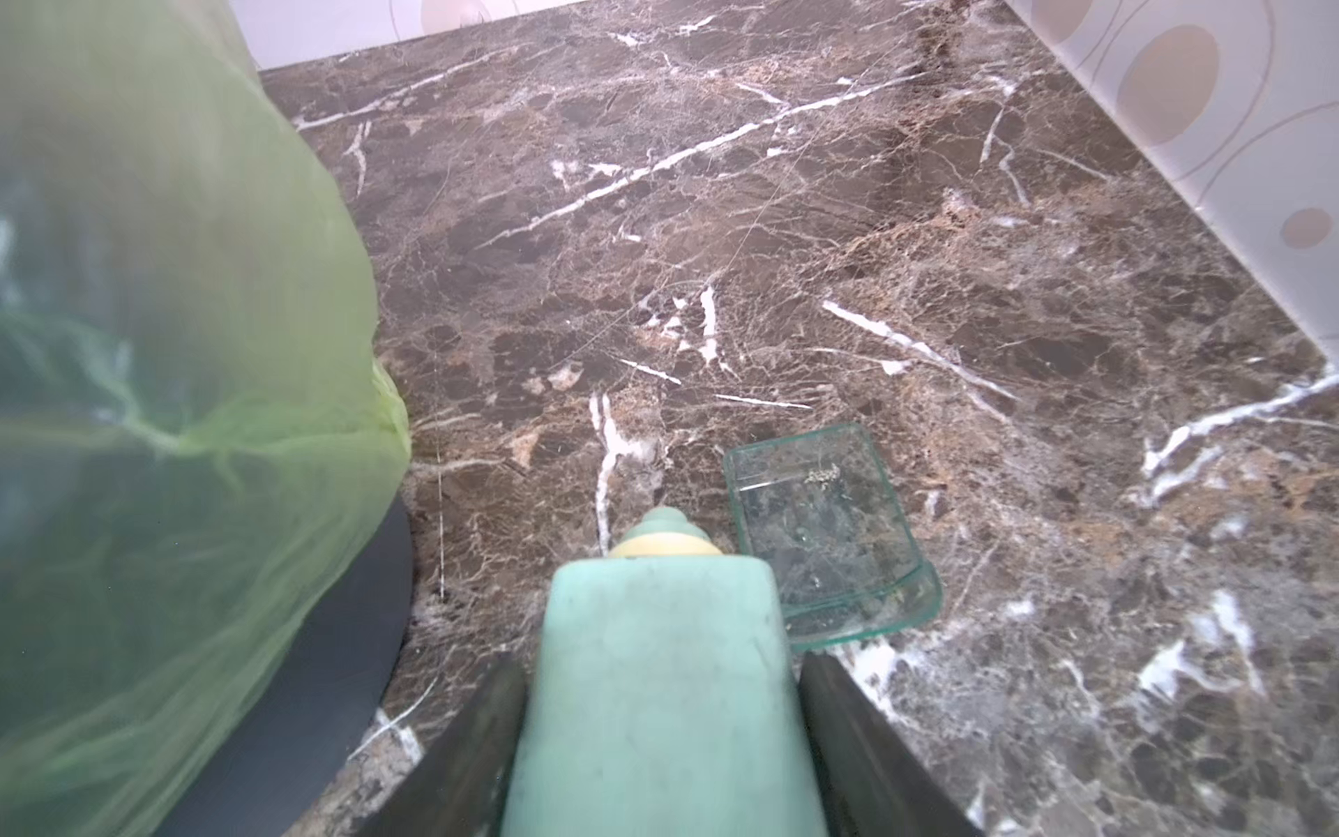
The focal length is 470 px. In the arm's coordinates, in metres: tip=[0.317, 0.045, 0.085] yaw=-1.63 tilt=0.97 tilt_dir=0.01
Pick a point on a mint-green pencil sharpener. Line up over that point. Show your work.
Mint-green pencil sharpener: at (652, 689)
Where the gripper would land: (670, 683)
Offset right in the picture ~ 0.000 m
Offset up in the picture ~ -0.001 m
Picture right, in the arm's axes = (cos(yaw), sin(yaw)) = (cos(-1.63), sin(-1.63)) = (-0.059, -0.998)
Picture up, in the arm's axes = (-sin(yaw), cos(yaw)) = (0.998, -0.059)
Move = offset right * picture right + offset up * picture up = 0.000 * (-0.059, -0.998) + (-0.001) * (0.998, -0.059) = (-0.001, 0.000) m
Goal = tip + move = (0.317, 0.045) + (-0.001, 0.000) = (0.316, 0.045) m
Length of the move = sqrt((-0.001)**2 + 0.000**2) = 0.001 m
Lined up to begin with (within 0.02 m)? 0.001 < 0.02, so yes
